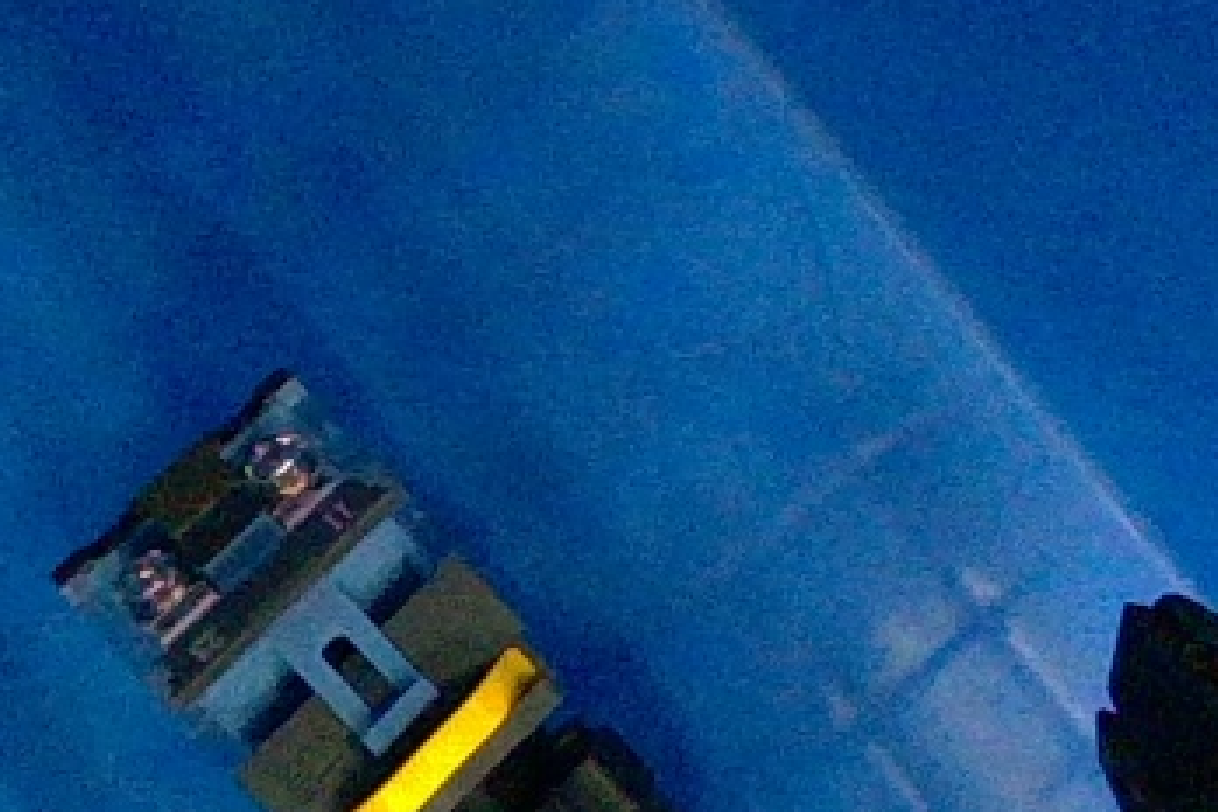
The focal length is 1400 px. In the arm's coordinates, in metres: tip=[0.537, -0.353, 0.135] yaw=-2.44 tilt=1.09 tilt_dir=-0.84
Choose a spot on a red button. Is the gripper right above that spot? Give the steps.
Red button: pixel (456, 810)
Where the gripper would land: (517, 802)
Offset right in the image ≈ -0.006 m
Offset up in the image ≈ -0.001 m
Image right, in the arm's axes = (cos(yaw), sin(yaw)) = (cos(-2.44), sin(-2.44)) = (-0.764, -0.645)
Image up, in the arm's axes = (-sin(yaw), cos(yaw)) = (0.645, -0.764)
Move = offset right × image right + offset up × image up = -0.006 × (-0.764, -0.645) + (-0.001) × (0.645, -0.764) = (0.004, 0.005) m
Target = tip + move = (0.537, -0.353) + (0.004, 0.005) = (0.541, -0.348) m
Length of the move = √(0.004² + 0.005²) = 0.006 m
Lined up (within 0.02 m)? 0.006 < 0.02, so yes
